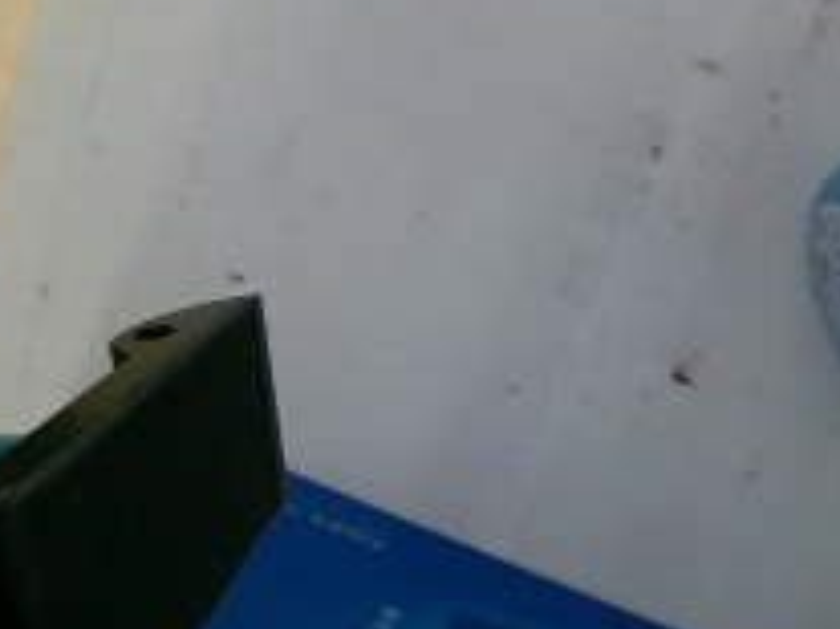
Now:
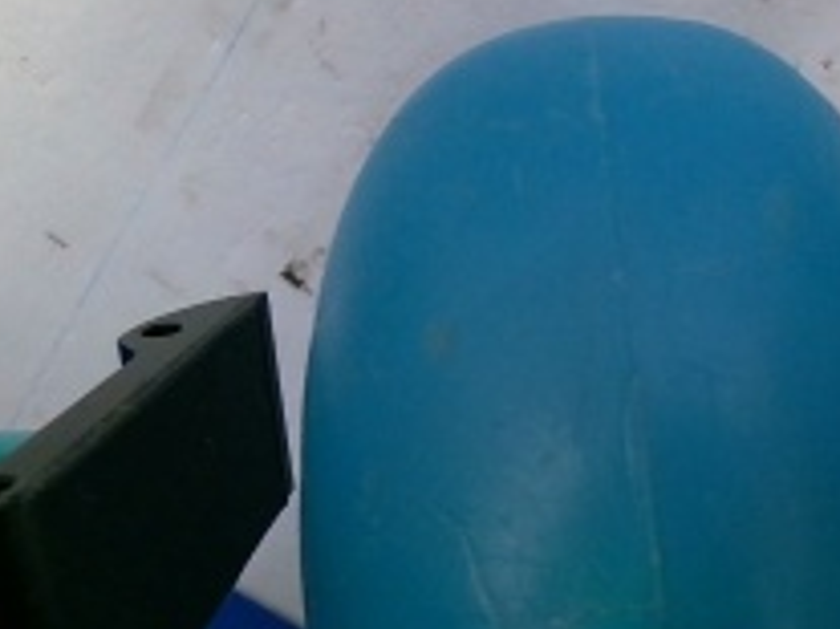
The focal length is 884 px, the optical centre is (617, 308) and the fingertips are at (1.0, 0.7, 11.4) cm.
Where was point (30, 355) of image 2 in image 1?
[504, 479]
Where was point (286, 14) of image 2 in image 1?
[647, 194]
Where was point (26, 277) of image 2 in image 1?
[495, 421]
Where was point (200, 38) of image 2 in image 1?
[593, 225]
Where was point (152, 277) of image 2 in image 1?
[581, 401]
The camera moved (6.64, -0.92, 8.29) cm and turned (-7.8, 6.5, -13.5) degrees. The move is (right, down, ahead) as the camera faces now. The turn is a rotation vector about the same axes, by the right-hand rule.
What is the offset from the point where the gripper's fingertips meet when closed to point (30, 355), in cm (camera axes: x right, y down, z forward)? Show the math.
Same point in image 1: (504, 479)
Lens distortion: small
Corrected for the turn = (504, 479) rotated by (7.8, -6.5, 13.5) degrees = (380, 317)
Shift in x = 380 − 30 = 350 px
Pixels from centre = 380 − 617 = -237 px
Depth = (focal length × move right − pixels from centre × move ahead) ÷ shift = (884 × 6.64 − (-237) × 8.29) ÷ 350 = (5869.76 − (-1964.73)) ÷ 350 = 7834.49 ÷ 350 = 22.4 cm
Right of the camera = (x − centre x) × depth ÷ focal length = (30 − 617) × 22.4 ÷ 884 = -14.9 cm
Down from the camera = (y − centre y) × depth ÷ focal length = (355 − 308) × 22.4 ÷ 884 = 1.2 cm
Offset = (right, down, depth) − fingertips = (-14.9, 1.2, 22.4) − (1.0, 0.7, 11.4) = (-15.9, 0.5, 11.0) cm
Between the fingers? no
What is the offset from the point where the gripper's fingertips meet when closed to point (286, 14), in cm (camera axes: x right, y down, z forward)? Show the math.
Same point in image 1: (647, 194)
Lens distortion: small
Corrected for the turn = (647, 194) rotated by (7.8, -6.5, 13.5) degrees = (588, 68)
Shift in x = 588 − 286 = 302 px
Pixels from centre = 588 − 617 = -29 px
Depth = (focal length × move right − pixels from centre × move ahead) ÷ shift = (884 × 6.64 − (-29) × 8.29) ÷ 302 = (5869.76 − (-240.41)) ÷ 302 = 6110.17 ÷ 302 = 20.2 cm
Right of the camera = (x − centre x) × depth ÷ focal length = (286 − 617) × 20.2 ÷ 884 = -7.6 cm
Down from the camera = (y − centre y) × depth ÷ focal length = (14 − 308) × 20.2 ÷ 884 = -6.7 cm
Offset = (right, down, depth) − fingertips = (-7.6, -6.7, 20.2) − (1.0, 0.7, 11.4) = (-8.6, -7.4, 8.8) cm
Between the fingers? no
